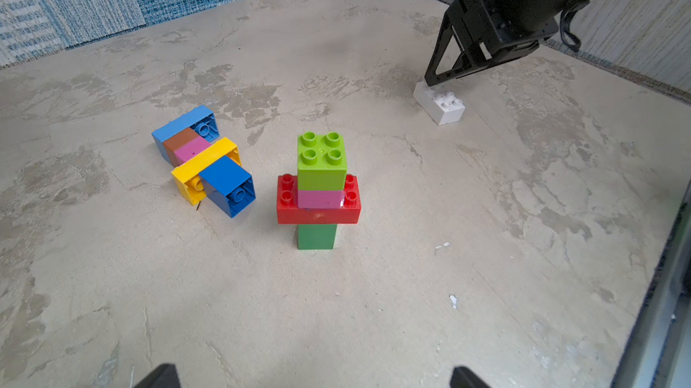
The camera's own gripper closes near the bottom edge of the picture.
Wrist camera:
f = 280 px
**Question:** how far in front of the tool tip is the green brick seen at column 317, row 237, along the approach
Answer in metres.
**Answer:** 0.143 m

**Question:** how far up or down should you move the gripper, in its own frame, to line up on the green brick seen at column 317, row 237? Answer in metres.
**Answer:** down by 0.031 m

